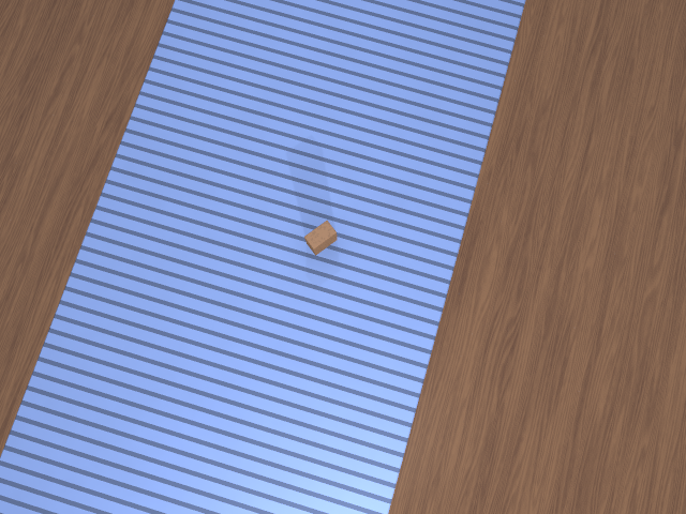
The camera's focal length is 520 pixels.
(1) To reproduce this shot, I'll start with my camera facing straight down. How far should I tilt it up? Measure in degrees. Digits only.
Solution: 9
